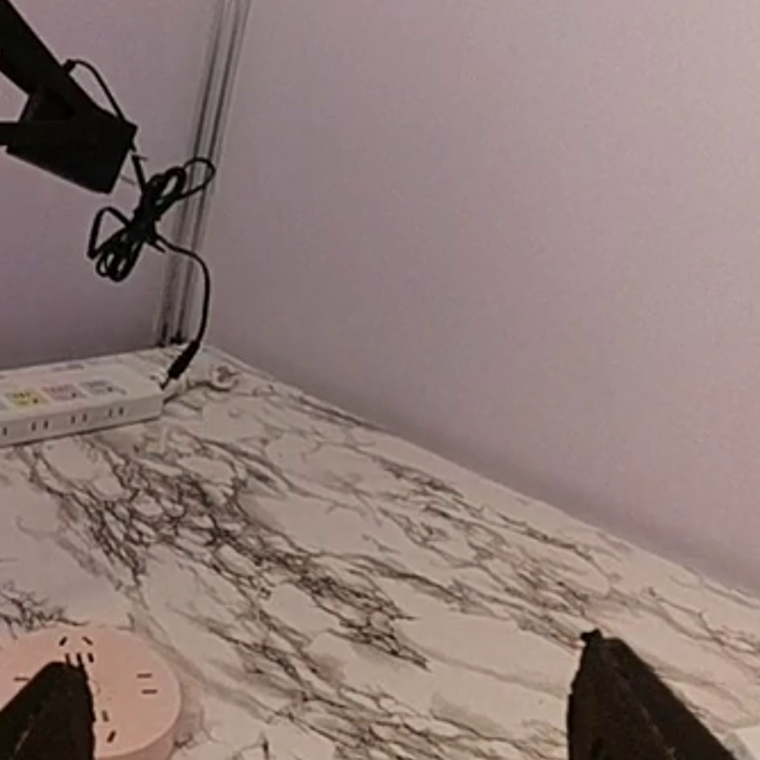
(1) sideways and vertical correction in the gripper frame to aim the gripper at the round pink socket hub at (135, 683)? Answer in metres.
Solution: left 0.092m / down 0.255m
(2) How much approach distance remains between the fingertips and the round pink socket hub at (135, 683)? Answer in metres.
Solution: 0.187m
